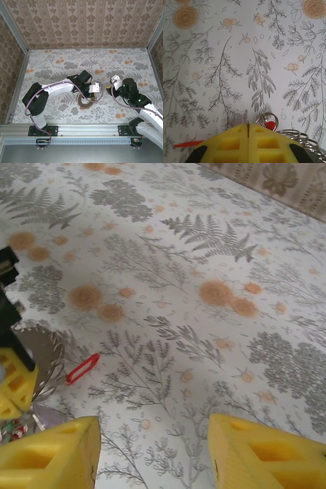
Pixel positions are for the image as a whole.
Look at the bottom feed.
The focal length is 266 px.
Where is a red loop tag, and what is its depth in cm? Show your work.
Position in the image: (82, 368)
Edge pixels: (67, 381), (99, 356)
Span in the image = sqrt((99 - 67)^2 + (381 - 356)^2) = 41 px
Real span ≈ 4.3 cm
Distance = focal length * real span / span in the image = 266 * 4.3 / 41 = 27.9 cm
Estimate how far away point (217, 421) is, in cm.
8.2
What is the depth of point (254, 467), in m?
0.06
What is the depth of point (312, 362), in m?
0.31
